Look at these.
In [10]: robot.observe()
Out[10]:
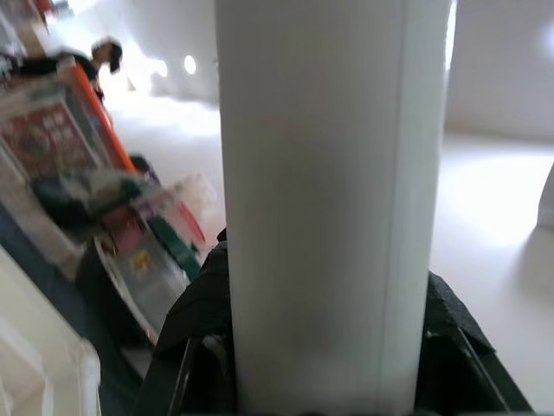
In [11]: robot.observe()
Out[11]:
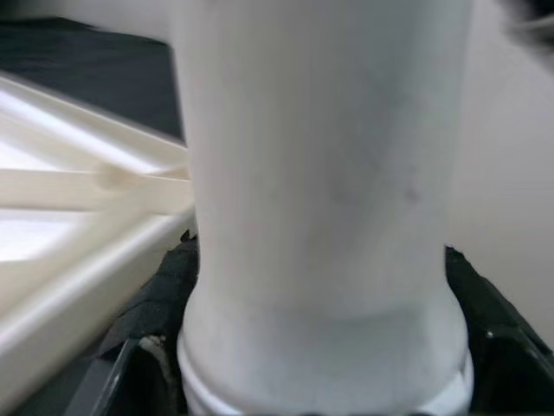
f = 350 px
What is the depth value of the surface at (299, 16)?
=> Approximately 47 mm.
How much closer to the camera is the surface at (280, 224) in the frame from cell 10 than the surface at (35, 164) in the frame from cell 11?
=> 223 mm.
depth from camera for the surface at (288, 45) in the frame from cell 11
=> Approximately 49 mm.
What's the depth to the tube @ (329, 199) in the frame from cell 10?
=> Approximately 57 mm.
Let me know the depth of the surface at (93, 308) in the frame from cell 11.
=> Approximately 164 mm.
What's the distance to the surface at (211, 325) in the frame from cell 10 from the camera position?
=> Approximately 61 mm.
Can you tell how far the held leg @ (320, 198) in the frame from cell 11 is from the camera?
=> Approximately 55 mm.
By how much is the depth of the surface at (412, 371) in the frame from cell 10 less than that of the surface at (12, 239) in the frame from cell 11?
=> 159 mm.
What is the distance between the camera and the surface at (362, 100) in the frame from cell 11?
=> Approximately 51 mm.
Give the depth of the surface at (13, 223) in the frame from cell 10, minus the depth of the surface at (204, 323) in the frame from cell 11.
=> 629 mm.
